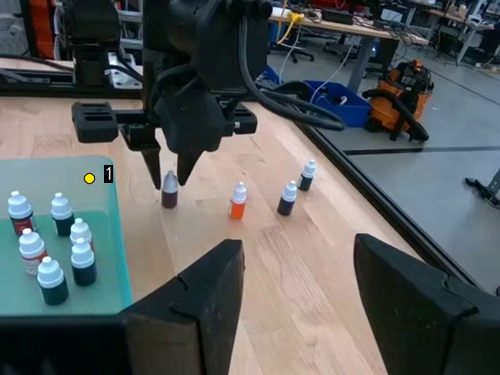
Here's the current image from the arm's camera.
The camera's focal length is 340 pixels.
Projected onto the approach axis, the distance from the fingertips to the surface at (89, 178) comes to 244 millimetres.
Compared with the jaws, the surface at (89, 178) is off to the left.
